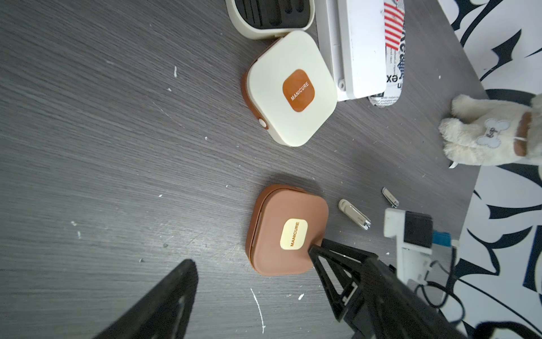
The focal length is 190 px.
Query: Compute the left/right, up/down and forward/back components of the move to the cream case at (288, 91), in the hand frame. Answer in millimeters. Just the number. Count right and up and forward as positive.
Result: 16, 59, 169
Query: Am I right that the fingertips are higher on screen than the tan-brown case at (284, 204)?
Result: no
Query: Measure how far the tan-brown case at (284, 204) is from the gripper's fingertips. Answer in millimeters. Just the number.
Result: 150
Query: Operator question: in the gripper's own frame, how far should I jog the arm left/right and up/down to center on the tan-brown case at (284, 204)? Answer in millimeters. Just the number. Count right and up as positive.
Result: 12, -66
